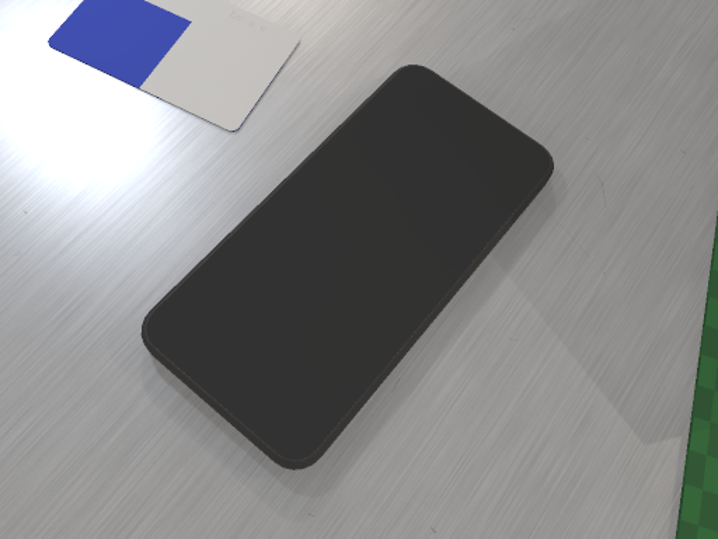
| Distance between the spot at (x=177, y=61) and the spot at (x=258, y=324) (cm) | 11.8 |
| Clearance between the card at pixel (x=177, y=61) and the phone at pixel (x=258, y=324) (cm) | 3.0 |
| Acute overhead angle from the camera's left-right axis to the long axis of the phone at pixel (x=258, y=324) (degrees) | 51 |
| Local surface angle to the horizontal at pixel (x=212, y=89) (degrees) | 0 |
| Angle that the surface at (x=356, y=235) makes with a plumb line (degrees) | 90 |
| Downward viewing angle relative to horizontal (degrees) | 66 |
